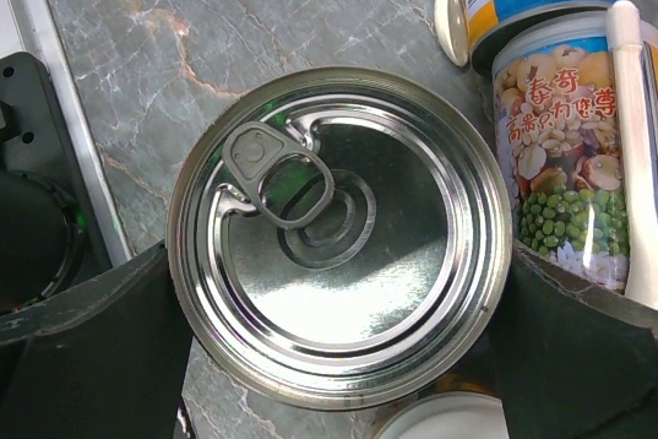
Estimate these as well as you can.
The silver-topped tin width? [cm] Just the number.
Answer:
8.2
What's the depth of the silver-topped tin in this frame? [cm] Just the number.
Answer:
11.8
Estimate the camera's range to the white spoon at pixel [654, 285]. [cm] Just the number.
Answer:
14.5
